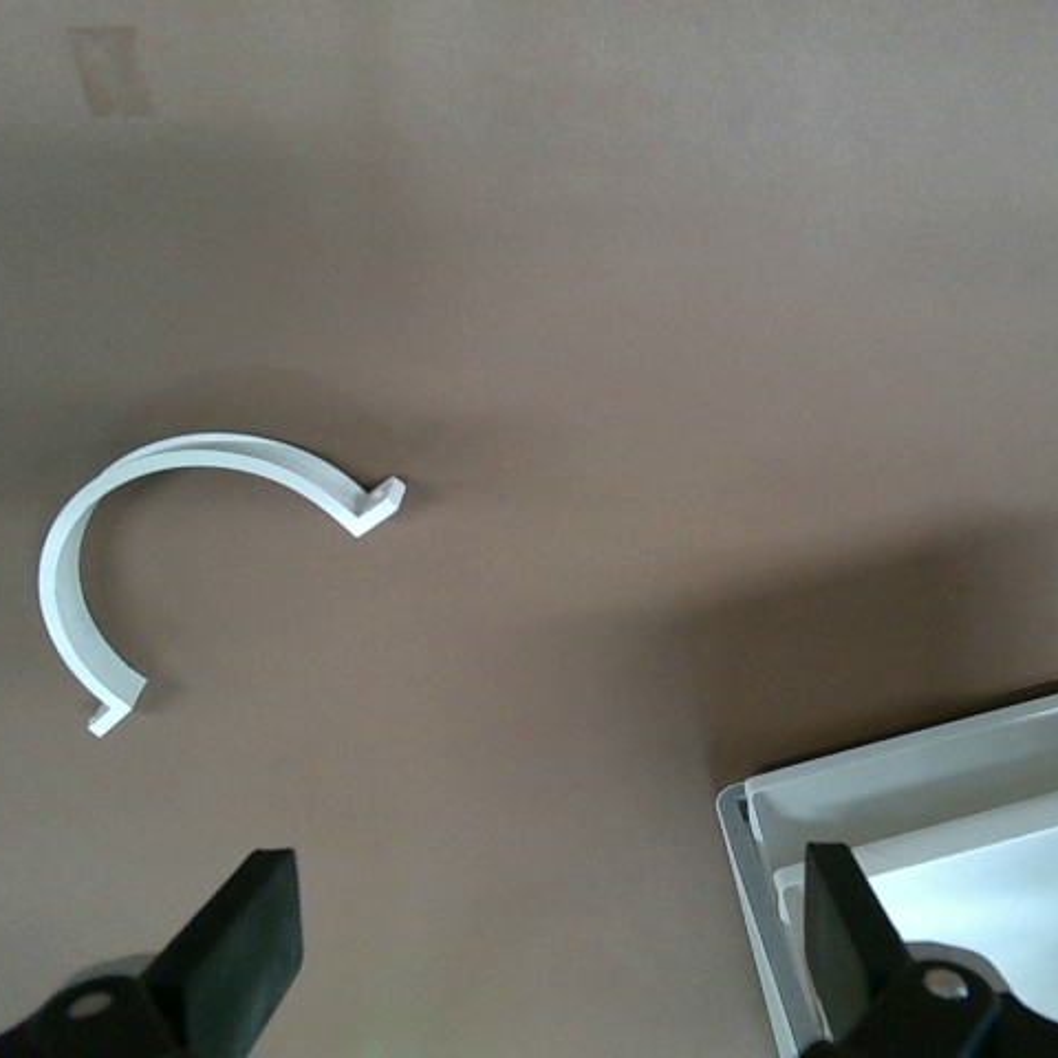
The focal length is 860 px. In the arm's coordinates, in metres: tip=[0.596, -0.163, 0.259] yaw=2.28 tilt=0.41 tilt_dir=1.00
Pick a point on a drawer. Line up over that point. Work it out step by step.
Drawer: pixel (957, 772)
Spot straight below the gripper: (515, 411)
Error right in the image ≈ 0.246 m
Error up in the image ≈ -0.231 m
Image right, in the arm's axes = (cos(yaw), sin(yaw)) = (cos(2.28), sin(2.28)) = (-0.651, 0.759)
Image up, in the arm's axes = (-sin(yaw), cos(yaw)) = (-0.759, -0.651)
Move = error right · image right + error up · image up = 0.246 · (-0.651, 0.759) + (-0.231) · (-0.759, -0.651) = (0.015, 0.337) m
Target = tip + move = (0.596, -0.163) + (0.015, 0.337) = (0.611, 0.174) m
Distance to move = √(0.015² + 0.337²) = 0.337 m
Lined up before moving (within 0.02 m)? 0.337 ≥ 0.02, so no
